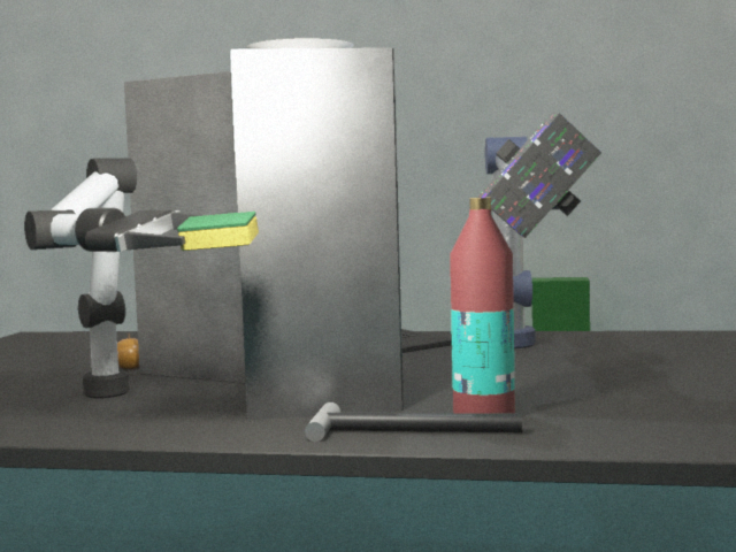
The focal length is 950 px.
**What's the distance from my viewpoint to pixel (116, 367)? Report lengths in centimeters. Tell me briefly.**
Somewhere near 157 centimetres.

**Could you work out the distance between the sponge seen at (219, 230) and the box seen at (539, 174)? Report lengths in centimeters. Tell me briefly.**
I get 51 centimetres.

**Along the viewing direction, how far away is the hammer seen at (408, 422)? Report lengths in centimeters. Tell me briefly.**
The hammer seen at (408, 422) sits about 128 centimetres away.

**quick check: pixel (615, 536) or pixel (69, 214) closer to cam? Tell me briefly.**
Pretty sure it's pixel (69, 214).

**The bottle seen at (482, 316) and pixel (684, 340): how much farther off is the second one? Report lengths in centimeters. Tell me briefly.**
About 60 centimetres.

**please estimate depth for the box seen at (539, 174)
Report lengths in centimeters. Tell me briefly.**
Somewhere near 142 centimetres.

